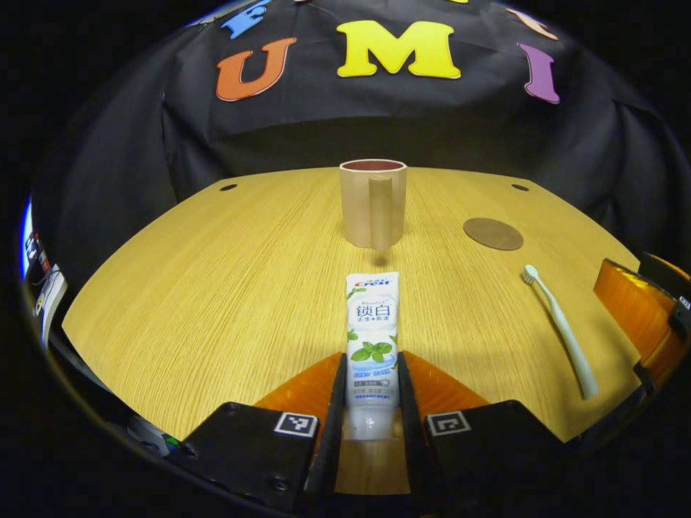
Is the separation between the spot at 288,229 and the camera under 0.53 m?
=> yes
Tell me if the mug at pixel 373,201 is beyond 0.3 m from the camera.
=> no
What's the distance to the toothpaste tube at pixel 371,338 from the camera position? No need to be exact.
=> approx. 0.13 m
How far is the mug at pixel 373,201 located from the toothpaste tube at pixel 371,338? No need to be exact.
=> approx. 0.14 m
Tell me which of the spot at 421,136 and the spot at 275,237 is more distant from the lens.
=> the spot at 421,136
